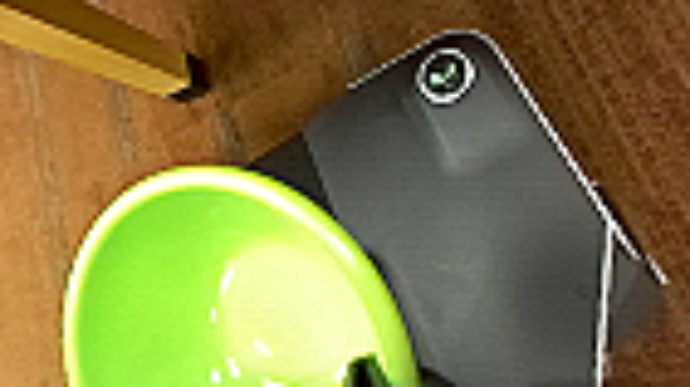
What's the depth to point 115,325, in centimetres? 15.5 cm
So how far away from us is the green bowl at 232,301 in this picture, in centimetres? 17.5 cm
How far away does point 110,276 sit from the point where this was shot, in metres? 0.152 m
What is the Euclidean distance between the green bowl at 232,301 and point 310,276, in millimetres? 37 mm
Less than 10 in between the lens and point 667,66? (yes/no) No
